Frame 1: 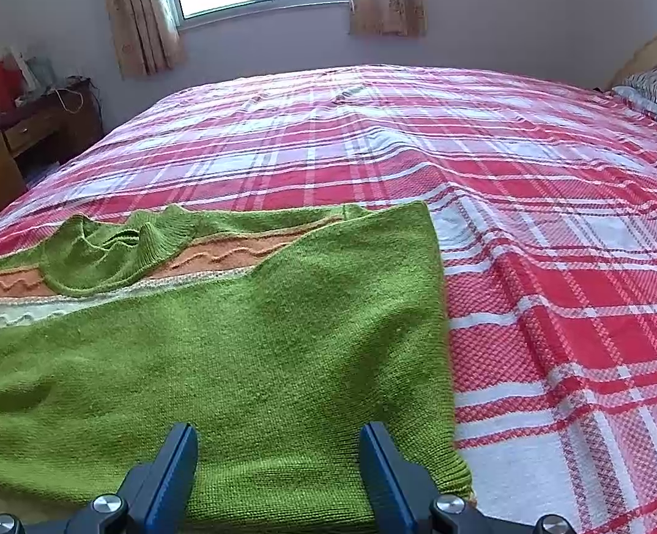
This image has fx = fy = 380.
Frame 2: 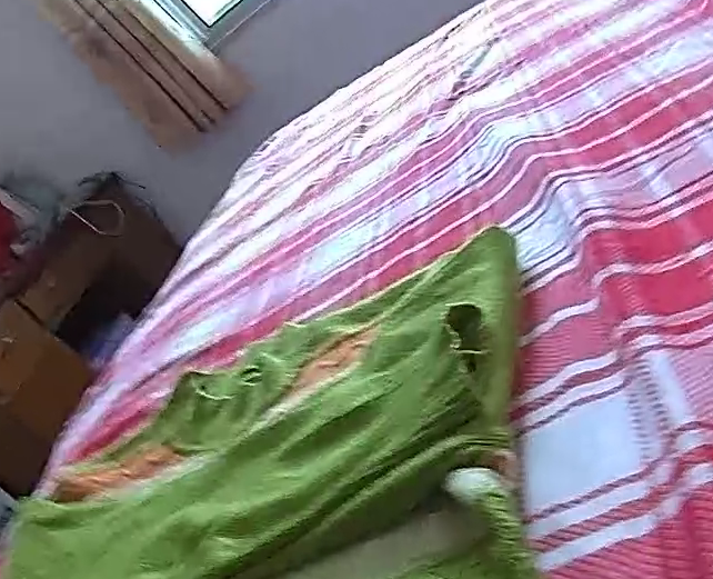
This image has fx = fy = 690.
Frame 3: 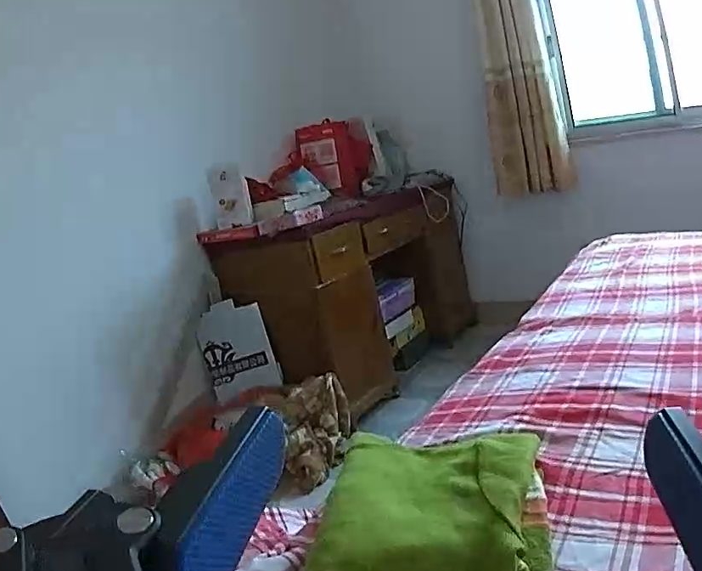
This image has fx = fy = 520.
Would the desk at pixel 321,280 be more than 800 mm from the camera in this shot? yes
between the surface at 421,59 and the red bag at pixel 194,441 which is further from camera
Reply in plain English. Of the surface at 421,59 and the red bag at pixel 194,441, the one farther from the camera is the surface at 421,59.
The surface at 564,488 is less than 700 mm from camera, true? yes
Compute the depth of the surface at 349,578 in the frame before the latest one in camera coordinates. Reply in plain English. The surface at 349,578 in the frame before the latest one lies at roughly 240 mm from the camera.
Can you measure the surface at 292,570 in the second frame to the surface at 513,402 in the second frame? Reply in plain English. The estimated distance from the surface at 513,402 in the second frame to the surface at 292,570 in the second frame is 115 mm.
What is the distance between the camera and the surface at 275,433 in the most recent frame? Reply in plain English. The z-distance from the camera to the surface at 275,433 in the most recent frame is 133 mm.
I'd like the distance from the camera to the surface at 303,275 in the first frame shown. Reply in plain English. The surface at 303,275 in the first frame shown lies at roughly 173 mm from the camera.
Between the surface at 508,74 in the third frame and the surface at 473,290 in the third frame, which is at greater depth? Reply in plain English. Between the surface at 508,74 in the third frame and the surface at 473,290 in the third frame, the more distant from the lens is the surface at 473,290 in the third frame.
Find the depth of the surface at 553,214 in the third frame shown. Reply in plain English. Measured from the camera, the surface at 553,214 in the third frame shown is 2331 mm away.
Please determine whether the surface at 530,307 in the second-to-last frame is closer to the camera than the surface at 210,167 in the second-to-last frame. yes
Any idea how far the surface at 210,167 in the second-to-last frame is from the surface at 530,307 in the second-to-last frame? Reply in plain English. The segment joining the surface at 210,167 in the second-to-last frame and the surface at 530,307 in the second-to-last frame has a length of 2268 mm.
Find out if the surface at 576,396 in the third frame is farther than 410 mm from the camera yes
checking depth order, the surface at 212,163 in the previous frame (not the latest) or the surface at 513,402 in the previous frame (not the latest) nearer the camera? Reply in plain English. Of the surface at 513,402 in the previous frame (not the latest) and the surface at 212,163 in the previous frame (not the latest), the one nearer the lens is the surface at 513,402 in the previous frame (not the latest).
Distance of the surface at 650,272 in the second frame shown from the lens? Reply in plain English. The surface at 650,272 in the second frame shown sits 281 mm from the camera.
